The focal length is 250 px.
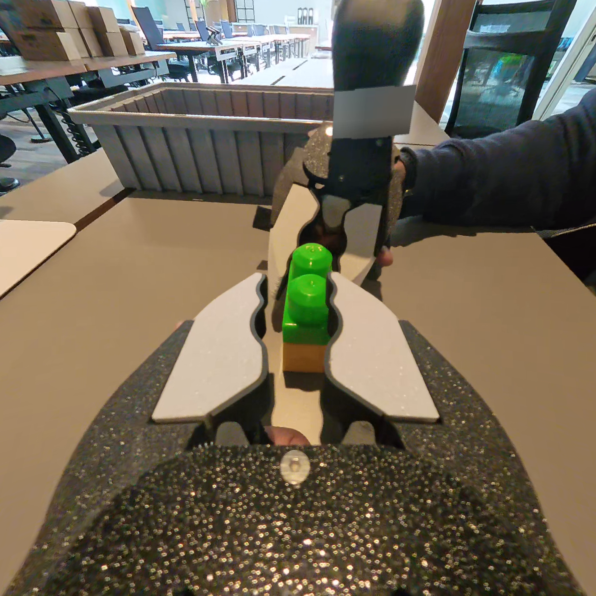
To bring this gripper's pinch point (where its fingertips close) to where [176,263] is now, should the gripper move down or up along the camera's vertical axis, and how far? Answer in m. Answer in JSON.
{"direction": "up", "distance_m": 0.026}

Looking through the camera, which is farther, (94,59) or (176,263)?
(94,59)

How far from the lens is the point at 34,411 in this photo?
0.167m

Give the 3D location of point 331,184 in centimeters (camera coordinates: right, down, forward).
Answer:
(2.7, -9.0, 19.9)

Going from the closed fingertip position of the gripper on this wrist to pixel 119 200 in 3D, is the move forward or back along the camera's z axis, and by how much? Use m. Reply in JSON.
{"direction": "forward", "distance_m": 0.248}

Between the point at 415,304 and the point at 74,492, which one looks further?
the point at 415,304

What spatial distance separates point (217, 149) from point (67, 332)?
0.278 metres

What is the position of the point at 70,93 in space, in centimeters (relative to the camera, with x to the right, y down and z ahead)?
(-135.6, -121.9, 148.9)

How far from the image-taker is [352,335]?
8.5 cm

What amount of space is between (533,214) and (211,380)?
1.425 feet

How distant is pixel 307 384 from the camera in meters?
0.184

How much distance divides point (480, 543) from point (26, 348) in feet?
0.959

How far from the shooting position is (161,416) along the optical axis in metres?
0.062

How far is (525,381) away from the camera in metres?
0.189

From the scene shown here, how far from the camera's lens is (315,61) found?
83.59 inches

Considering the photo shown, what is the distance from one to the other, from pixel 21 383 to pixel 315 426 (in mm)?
212

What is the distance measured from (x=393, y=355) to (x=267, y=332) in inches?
5.84

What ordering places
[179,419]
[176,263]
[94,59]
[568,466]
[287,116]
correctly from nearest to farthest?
[179,419], [568,466], [176,263], [287,116], [94,59]

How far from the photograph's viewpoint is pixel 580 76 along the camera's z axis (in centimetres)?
331.2

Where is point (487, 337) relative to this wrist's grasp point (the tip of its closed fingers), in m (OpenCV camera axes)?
(0.164, 0.046, 0.073)

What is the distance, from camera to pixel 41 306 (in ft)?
0.752

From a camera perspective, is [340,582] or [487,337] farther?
[487,337]

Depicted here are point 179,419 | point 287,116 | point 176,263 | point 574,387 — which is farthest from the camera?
point 287,116

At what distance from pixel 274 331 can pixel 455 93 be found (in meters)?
1.430

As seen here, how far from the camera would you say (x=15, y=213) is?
33.8 centimetres

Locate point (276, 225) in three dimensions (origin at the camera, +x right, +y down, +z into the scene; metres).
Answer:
(-0.017, -0.057, 0.196)

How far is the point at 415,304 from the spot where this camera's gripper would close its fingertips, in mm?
152
